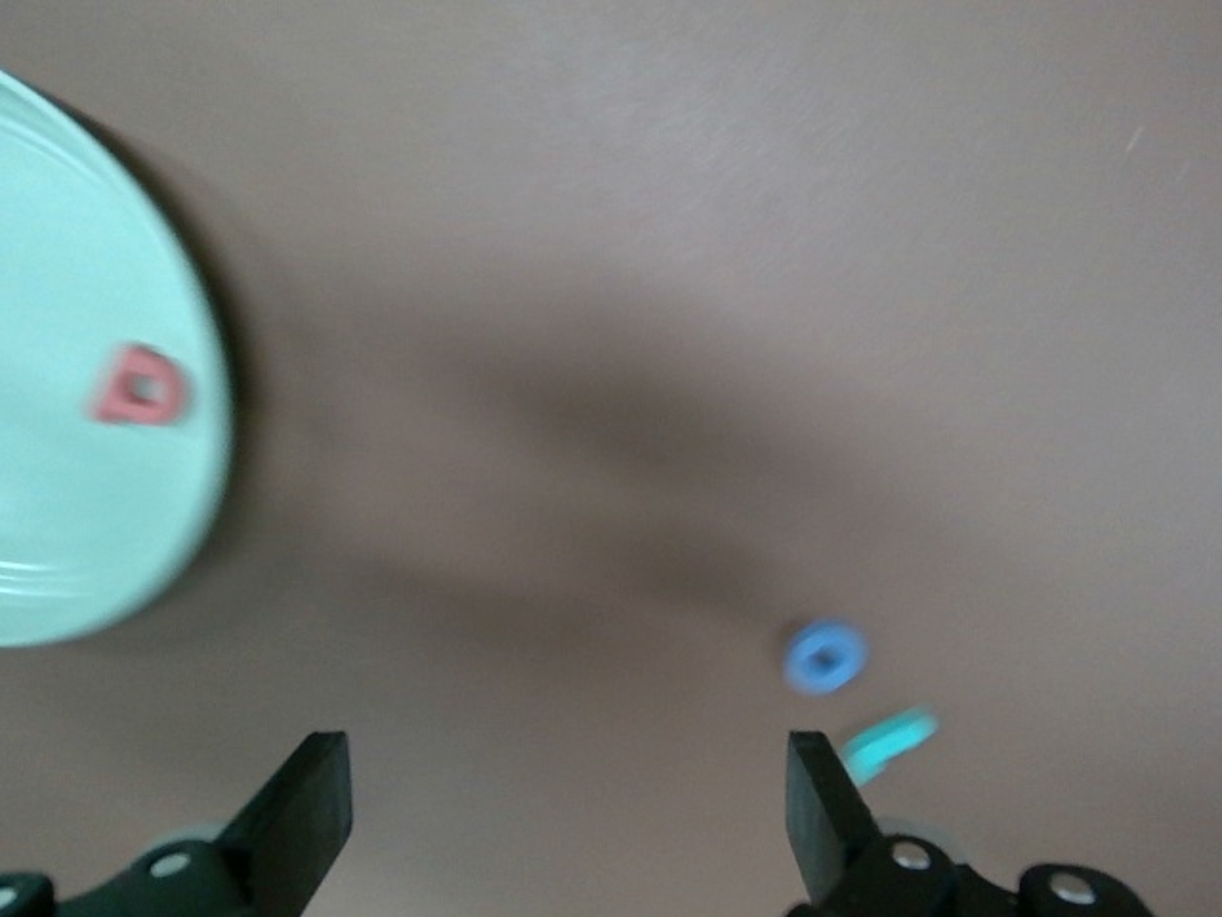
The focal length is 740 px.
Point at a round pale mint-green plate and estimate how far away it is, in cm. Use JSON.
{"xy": [107, 501], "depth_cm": 26.7}
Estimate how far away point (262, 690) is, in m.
0.297
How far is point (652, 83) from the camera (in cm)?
22.8
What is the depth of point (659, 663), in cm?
28.6
